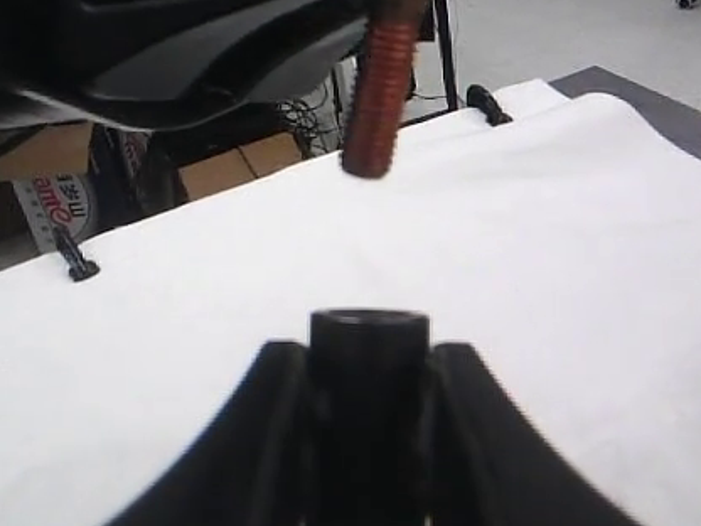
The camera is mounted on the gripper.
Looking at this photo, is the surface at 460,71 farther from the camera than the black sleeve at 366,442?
yes
